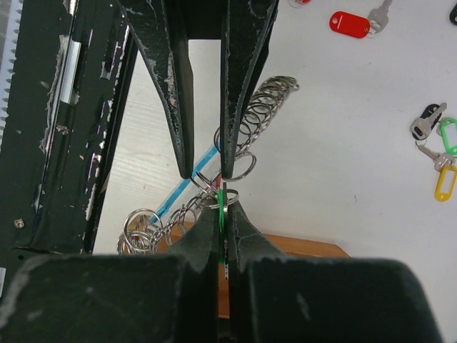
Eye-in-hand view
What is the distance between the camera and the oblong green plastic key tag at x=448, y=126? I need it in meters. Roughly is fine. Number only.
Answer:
0.35
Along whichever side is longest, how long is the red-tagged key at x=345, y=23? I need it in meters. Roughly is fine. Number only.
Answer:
0.05
